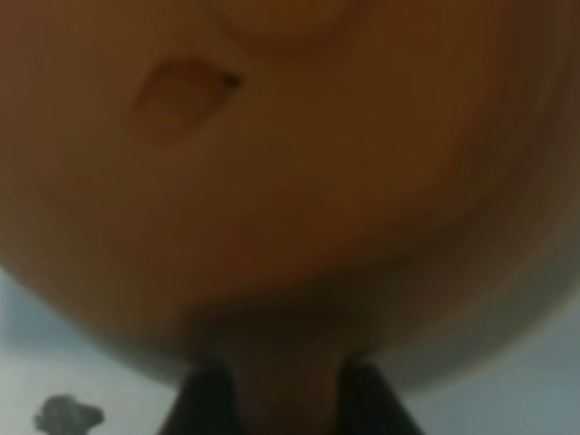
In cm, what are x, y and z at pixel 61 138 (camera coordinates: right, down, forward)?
(-3.3, -1.1, 14.5)

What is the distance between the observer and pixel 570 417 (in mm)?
170

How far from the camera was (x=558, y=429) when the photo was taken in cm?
17.1

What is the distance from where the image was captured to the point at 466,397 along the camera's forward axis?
169 mm

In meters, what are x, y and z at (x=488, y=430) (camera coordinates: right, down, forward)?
(0.032, 0.034, 0.170)

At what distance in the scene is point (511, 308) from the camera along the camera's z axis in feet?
0.535

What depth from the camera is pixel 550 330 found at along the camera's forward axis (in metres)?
0.168

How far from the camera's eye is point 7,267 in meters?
0.157

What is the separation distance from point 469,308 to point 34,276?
66 millimetres

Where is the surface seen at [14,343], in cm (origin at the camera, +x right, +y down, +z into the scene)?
(-4.4, 2.0, 16.3)

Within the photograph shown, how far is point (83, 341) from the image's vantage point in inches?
6.39

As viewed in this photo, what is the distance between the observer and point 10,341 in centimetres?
16.3

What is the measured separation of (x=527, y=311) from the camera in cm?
16.4
